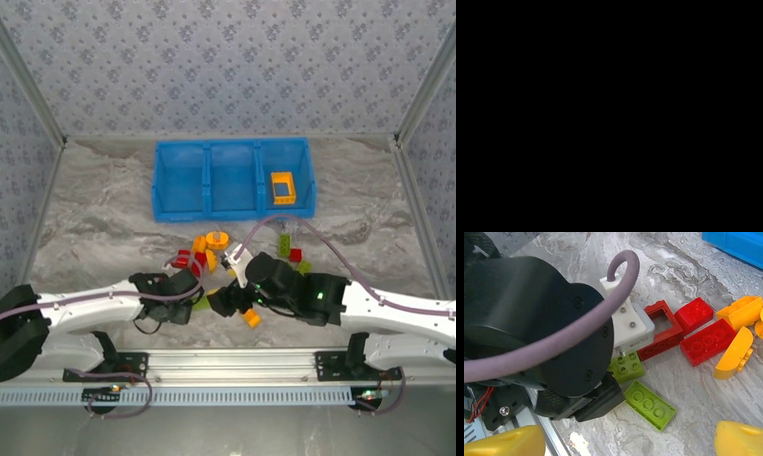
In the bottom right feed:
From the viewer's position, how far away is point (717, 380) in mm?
270

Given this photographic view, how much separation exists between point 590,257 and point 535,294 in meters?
0.391

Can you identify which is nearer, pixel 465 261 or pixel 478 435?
pixel 465 261

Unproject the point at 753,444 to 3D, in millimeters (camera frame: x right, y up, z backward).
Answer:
(43, -31, -67)

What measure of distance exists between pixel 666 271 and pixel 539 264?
0.318m

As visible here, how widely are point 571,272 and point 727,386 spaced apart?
341mm

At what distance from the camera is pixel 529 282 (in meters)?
0.091

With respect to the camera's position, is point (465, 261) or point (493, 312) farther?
point (465, 261)

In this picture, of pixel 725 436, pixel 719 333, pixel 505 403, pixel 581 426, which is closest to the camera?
pixel 725 436

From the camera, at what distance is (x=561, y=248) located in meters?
0.494

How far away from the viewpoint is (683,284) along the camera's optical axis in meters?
0.354

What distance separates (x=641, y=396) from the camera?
0.284 metres

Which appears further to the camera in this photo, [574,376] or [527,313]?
[574,376]

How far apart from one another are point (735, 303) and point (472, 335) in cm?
29.6

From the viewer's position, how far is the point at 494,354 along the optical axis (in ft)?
0.367

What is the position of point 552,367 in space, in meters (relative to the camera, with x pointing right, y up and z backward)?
(-0.027, -0.010, -0.102)

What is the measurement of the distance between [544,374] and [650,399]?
0.202 m

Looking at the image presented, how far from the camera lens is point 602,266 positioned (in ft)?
1.408

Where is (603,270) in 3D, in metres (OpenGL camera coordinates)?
(-0.018, 0.135, -0.423)

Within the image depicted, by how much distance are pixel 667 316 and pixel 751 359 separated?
11.6 centimetres

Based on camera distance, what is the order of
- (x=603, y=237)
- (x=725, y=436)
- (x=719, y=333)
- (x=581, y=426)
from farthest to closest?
(x=603, y=237)
(x=581, y=426)
(x=719, y=333)
(x=725, y=436)

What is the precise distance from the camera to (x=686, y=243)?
39.2 cm

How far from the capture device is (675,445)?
0.251m
